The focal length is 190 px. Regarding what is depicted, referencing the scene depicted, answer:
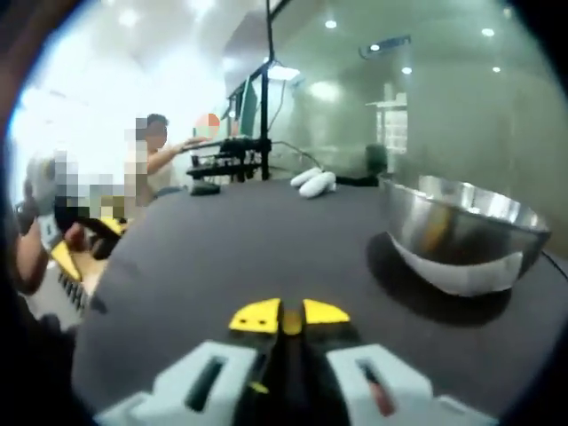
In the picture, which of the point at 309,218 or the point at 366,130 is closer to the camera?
the point at 309,218

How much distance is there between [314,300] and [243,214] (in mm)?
235

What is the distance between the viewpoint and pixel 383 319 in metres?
0.11

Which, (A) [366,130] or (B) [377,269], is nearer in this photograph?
(B) [377,269]

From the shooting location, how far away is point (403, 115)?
1.462 feet

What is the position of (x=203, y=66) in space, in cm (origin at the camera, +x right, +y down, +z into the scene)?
(-144.2, -243.8, 206.4)

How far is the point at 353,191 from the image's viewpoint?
0.52 metres

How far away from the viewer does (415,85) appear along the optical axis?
361 mm

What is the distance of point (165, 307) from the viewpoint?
0.12m

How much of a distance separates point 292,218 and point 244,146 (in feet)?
1.82

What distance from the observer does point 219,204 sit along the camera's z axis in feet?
1.31

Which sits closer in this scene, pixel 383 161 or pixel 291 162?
pixel 383 161

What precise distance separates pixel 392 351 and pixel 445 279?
6.1 centimetres

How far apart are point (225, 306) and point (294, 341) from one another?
6.2 centimetres

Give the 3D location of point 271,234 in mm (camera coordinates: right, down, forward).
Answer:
(-28, 27, 256)

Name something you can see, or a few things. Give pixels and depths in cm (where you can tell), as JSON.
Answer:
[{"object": "stainless steel bowl", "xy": [463, 240]}, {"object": "small yellow QQ candy", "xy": [292, 321], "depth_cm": 10.8}, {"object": "counter", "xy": [257, 253], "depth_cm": 21.1}, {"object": "dark table", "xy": [222, 240], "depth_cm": 24.1}]

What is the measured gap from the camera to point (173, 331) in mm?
98

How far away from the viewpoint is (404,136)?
0.47 meters
